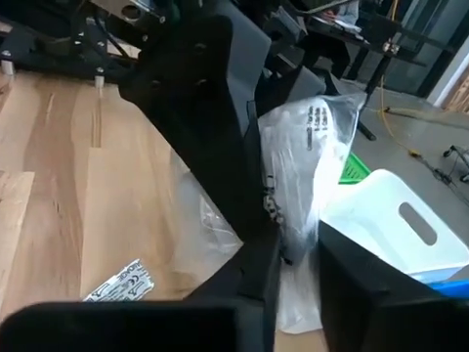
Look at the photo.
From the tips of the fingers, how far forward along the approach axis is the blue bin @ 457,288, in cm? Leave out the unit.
13.9
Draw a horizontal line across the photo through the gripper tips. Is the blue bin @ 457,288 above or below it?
below
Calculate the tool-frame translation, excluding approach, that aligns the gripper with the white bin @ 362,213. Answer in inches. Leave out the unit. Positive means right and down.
(4.2, 5.1)
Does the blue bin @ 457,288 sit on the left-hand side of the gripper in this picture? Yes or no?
no
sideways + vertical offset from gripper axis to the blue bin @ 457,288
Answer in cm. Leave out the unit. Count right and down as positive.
(16.4, 14.4)
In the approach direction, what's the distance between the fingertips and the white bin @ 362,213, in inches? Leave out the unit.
10.2
